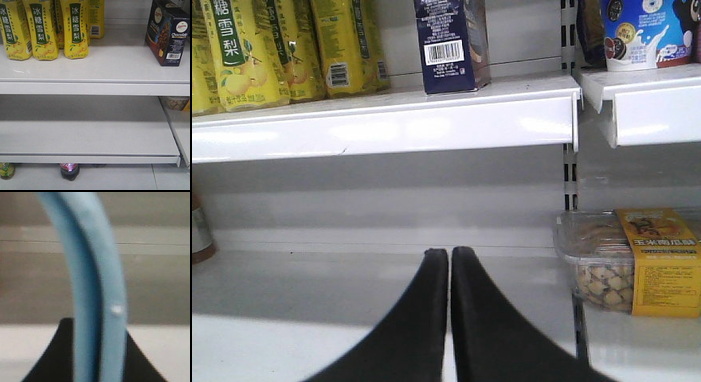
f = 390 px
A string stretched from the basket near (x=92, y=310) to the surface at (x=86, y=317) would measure 0.7 cm.
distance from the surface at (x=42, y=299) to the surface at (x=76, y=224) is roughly 46.6 cm
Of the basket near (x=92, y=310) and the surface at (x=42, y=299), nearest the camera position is the basket near (x=92, y=310).
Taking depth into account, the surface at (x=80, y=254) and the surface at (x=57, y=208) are 1.1 cm apart.
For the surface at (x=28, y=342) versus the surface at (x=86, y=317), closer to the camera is the surface at (x=86, y=317).
